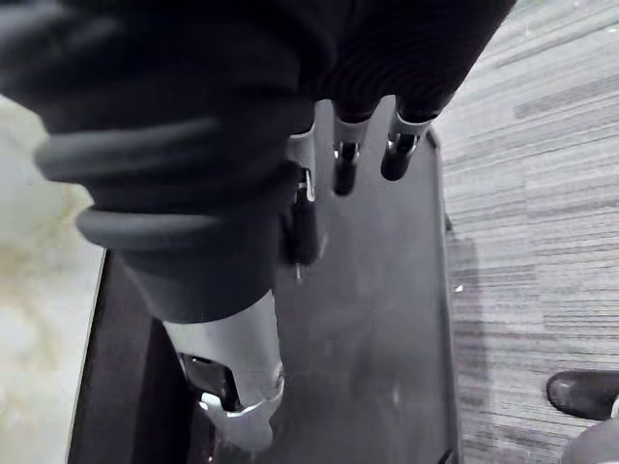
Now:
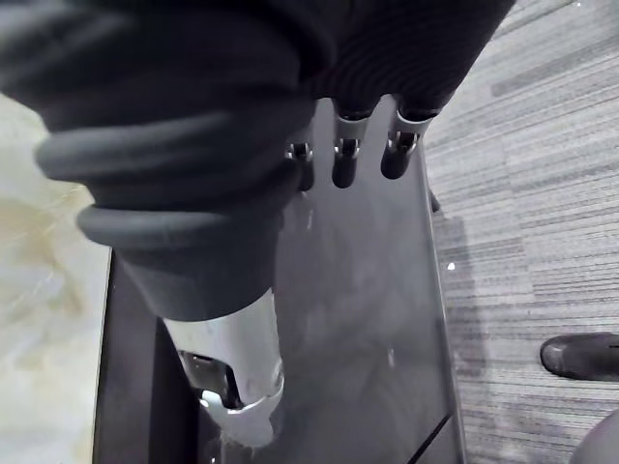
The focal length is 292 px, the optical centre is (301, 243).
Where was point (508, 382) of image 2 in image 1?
[510, 414]
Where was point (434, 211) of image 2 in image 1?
[447, 230]
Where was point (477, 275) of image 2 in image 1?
[486, 300]
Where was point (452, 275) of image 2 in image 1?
[460, 298]
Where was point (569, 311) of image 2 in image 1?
[579, 346]
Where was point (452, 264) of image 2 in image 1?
[460, 286]
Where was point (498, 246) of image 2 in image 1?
[510, 273]
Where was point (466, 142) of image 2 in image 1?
[484, 162]
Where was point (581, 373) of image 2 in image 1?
[588, 412]
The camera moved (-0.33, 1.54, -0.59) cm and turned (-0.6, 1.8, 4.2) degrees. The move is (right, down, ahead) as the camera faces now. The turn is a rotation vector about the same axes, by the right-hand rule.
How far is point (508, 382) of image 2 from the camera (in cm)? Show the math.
In image 1: (510, 414)
Lens distortion: small
Without the rotation = (510, 414) rotated by (0.6, -1.8, -4.2) degrees = (507, 391)
Disparity in y = 391 - 382 = 9 px, too small to triangulate
Depth by eye ≈ 54.0 cm
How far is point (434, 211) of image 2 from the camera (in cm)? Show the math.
In image 1: (447, 230)
Lens distortion: small
Without the rotation = (447, 230) rotated by (0.6, -1.8, -4.2) degrees = (434, 217)
Disparity in y = 217 - 211 = 6 px, too small to triangulate
Depth by eye ≈ 69.0 cm
